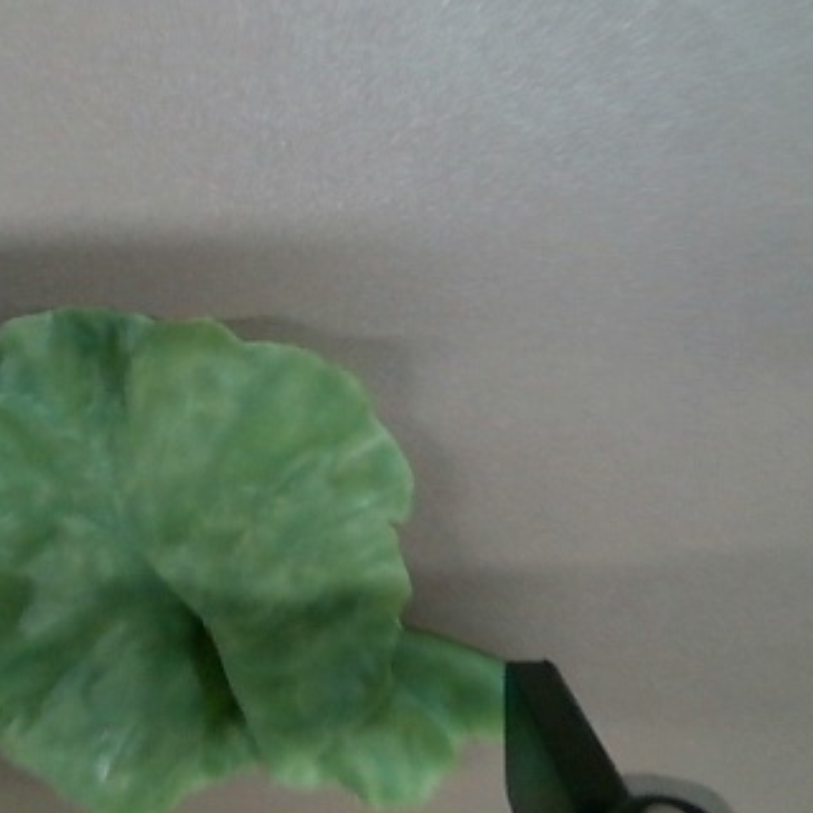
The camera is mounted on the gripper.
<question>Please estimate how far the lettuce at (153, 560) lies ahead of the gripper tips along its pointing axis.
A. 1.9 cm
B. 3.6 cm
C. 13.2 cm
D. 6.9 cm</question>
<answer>B</answer>
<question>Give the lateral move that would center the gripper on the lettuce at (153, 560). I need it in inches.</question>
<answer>Left: 0.6 in.</answer>
